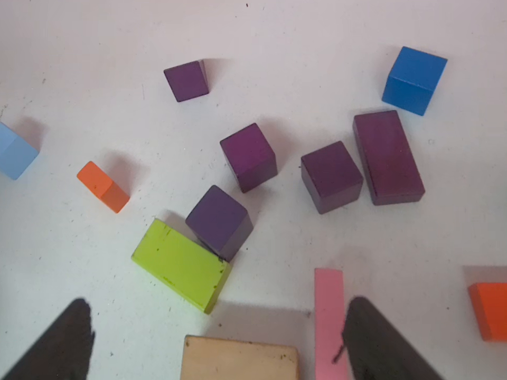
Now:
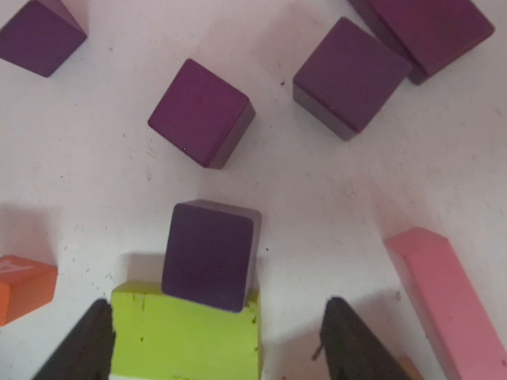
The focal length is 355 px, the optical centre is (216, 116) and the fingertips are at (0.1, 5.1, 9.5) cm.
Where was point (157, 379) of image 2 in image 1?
[154, 275]
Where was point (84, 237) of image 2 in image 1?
[152, 190]
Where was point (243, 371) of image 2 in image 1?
[202, 294]
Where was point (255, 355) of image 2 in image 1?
[212, 290]
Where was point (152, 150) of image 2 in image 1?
[212, 165]
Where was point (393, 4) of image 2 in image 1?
[374, 152]
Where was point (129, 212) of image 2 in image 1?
[182, 190]
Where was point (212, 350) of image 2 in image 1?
[191, 274]
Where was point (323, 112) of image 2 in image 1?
[311, 184]
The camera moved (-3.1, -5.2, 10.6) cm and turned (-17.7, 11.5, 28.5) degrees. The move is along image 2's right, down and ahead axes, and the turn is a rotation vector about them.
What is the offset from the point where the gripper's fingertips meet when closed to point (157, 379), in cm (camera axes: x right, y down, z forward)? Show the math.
Match in image 1: (154, 275)
Lens distortion: small
Corrected for the turn = (154, 275) rotated by (17.7, -11.5, -28.5) degrees = (144, 189)
Shift in y = 189 - 379 = -190 px
Pixels from centre = 189 - 116 = 73 px
Depth = (focal length * move down - pixels from centre * move ahead) / shift = (355 * (-5.2) - 73 * 10.6) / (-190) = (-1846 - 773.8) / (-190) = -2619.8 / (-190) = 13.8 cm
Right of the camera ≈ -2.3 cm
Down from the camera ≈ 9.6 cm
Offset = (right, down, depth) - fingertips = (-2.3, 9.6, 13.8) - (0.1, 5.1, 9.5) = (-2.4, 4.5, 4.3) cm
Between the fingers? no
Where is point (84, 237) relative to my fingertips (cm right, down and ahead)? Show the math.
Match in image 1: (152, 190)
Lens distortion: small
Corrected for the turn = (152, 190) rotated by (17.7, -11.5, -28.5) degrees = (98, 124)
Shift in y = 124 - 237 = -113 px
Pixels from centre = 124 - 116 = 8 px
Depth = (focal length * move down - pixels from centre * move ahead) / shift = (355 * (-5.2) - 8 * 10.6) / (-113) = (-1846 - 84.8) / (-113) = -1930.8 / (-113) = 17.1 cm
Right of the camera ≈ -6.3 cm
Down from the camera ≈ 5.4 cm
Offset = (right, down, depth) - fingertips = (-6.3, 5.4, 17.1) - (0.1, 5.1, 9.5) = (-6.4, 0.3, 7.6) cm
Between the fingers? no
